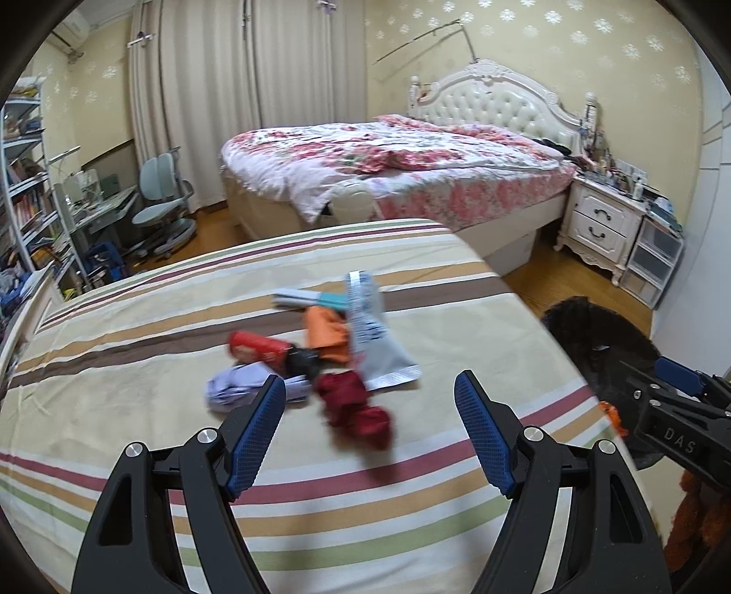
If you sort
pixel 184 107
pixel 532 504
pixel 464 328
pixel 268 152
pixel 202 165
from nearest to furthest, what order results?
pixel 532 504, pixel 464 328, pixel 268 152, pixel 184 107, pixel 202 165

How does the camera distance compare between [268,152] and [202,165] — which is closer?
[268,152]

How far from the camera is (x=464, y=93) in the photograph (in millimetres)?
1832

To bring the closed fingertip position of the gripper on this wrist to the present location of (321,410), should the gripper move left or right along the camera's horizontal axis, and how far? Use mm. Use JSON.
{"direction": "left", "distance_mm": 30}

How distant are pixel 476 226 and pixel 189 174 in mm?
2509

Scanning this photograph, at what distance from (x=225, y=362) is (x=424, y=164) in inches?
28.98

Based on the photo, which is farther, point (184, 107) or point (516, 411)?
point (184, 107)

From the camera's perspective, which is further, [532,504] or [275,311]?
[275,311]

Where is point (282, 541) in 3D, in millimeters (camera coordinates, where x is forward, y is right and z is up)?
(102, -45, -121)

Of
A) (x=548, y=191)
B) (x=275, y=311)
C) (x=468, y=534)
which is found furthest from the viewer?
(x=548, y=191)

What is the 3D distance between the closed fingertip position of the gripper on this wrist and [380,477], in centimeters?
5.8

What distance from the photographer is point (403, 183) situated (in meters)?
0.637

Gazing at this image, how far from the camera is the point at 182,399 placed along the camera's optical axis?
16.9 cm

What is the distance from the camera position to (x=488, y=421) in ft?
0.263

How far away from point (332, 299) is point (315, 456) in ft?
0.436

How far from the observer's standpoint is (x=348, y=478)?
0.436 ft

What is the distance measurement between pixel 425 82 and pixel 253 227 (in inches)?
90.26

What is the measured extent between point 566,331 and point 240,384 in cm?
43.1

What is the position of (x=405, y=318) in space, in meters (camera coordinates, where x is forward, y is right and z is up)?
(0.231, 0.030, -0.009)

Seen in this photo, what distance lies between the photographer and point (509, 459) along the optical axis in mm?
64

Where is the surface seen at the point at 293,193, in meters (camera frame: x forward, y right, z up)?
(0.609, -0.178, 0.271)

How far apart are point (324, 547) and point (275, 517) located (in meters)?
0.031

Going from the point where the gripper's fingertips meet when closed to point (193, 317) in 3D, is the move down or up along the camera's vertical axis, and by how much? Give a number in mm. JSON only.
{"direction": "up", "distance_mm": 25}

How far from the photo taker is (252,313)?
24.3cm

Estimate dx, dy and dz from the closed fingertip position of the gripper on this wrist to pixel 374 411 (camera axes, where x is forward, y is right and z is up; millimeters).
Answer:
(8, 3, -19)

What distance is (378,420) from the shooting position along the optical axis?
0.438ft

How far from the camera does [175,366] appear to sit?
0.633 feet
